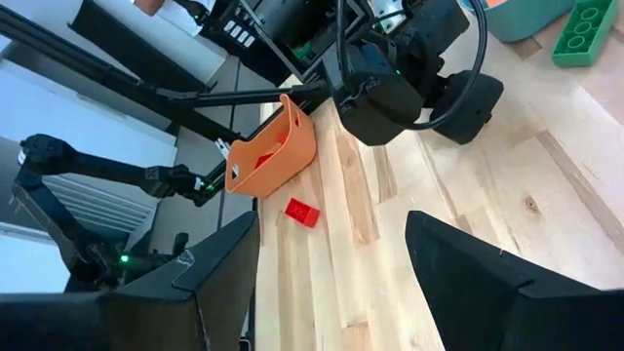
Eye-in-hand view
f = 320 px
- Which way should the green block located at (583, 58) slide to get farther from the centre of the photo, left or right?
A) right B) left
- A)
- Pushing the green block located at (583, 58) from its right side in the image, would it travel toward the edge or the middle of the photo?
A) the edge B) the middle
- B)
